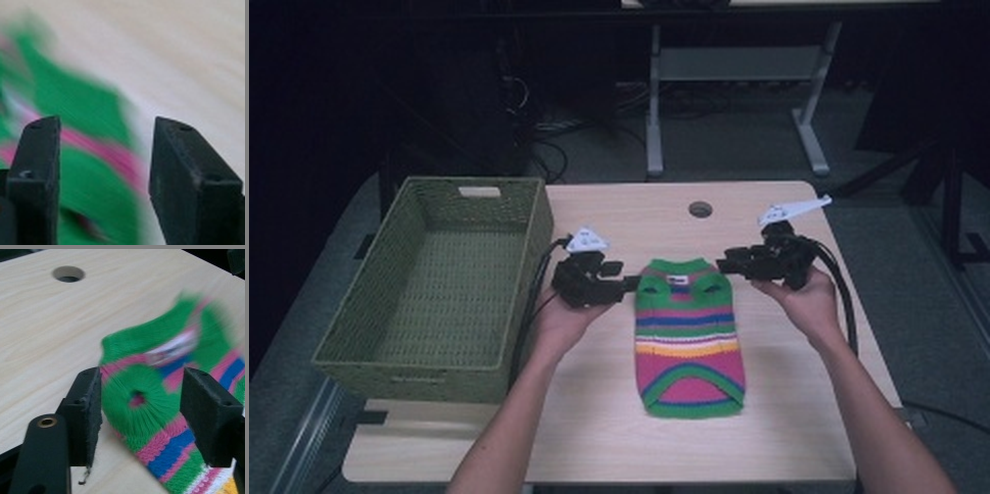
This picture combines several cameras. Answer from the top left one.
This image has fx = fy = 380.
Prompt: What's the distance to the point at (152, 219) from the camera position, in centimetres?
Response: 20.7 centimetres

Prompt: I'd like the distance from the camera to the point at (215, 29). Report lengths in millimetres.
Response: 283 millimetres

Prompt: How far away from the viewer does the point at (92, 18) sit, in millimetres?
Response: 299 millimetres

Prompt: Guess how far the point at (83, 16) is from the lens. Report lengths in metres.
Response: 0.301 metres

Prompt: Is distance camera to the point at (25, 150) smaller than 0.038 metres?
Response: no

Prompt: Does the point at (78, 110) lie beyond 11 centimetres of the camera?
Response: yes

